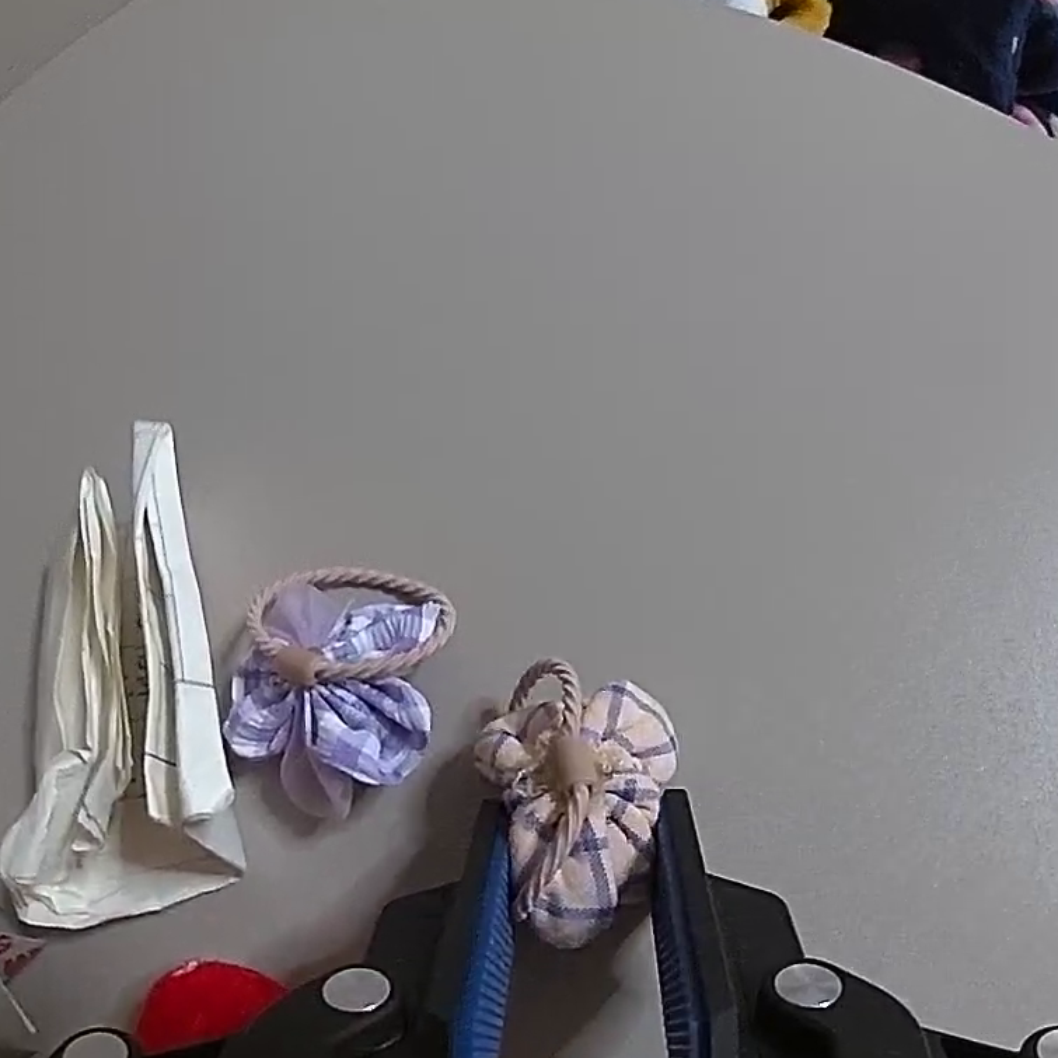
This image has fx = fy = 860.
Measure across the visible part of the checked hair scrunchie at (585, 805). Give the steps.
Actual span ≈ 3.5 cm
Edges: (527, 928), (594, 689)
Apparent span = √((594 − 527)² + (928 − 689)²) = 248 px
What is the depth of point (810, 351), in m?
0.16
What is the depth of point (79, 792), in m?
0.12
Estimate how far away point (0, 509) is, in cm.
17.0
